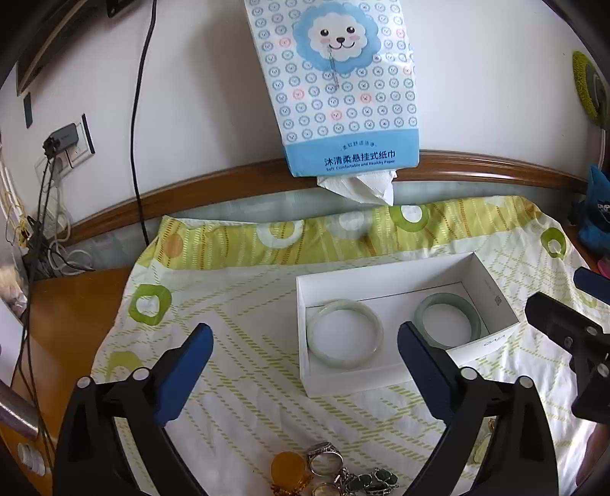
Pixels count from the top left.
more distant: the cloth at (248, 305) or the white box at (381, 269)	cloth
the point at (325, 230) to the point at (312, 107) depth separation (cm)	12.4
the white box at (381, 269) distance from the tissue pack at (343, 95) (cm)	17.0
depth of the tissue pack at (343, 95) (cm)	18.4
